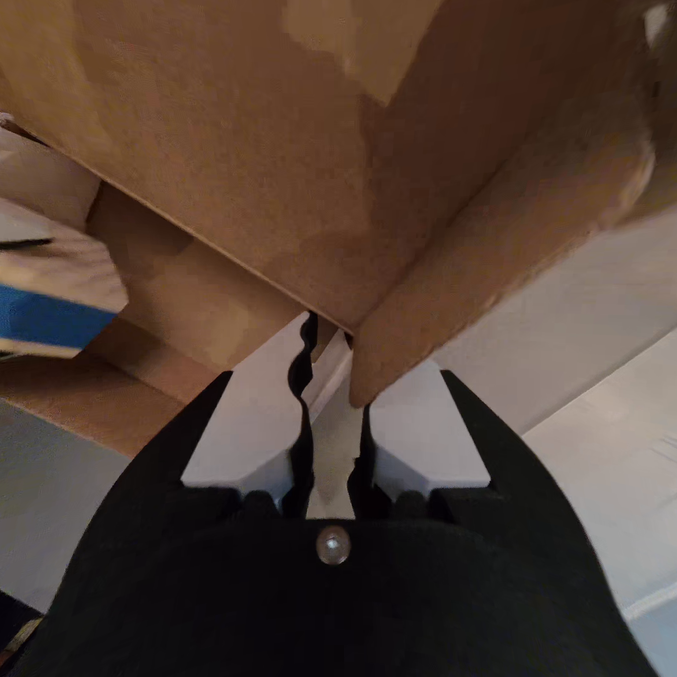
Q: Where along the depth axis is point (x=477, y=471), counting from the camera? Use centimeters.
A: 6.5
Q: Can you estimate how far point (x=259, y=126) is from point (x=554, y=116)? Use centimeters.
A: 7.8
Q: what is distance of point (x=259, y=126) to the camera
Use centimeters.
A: 9.0
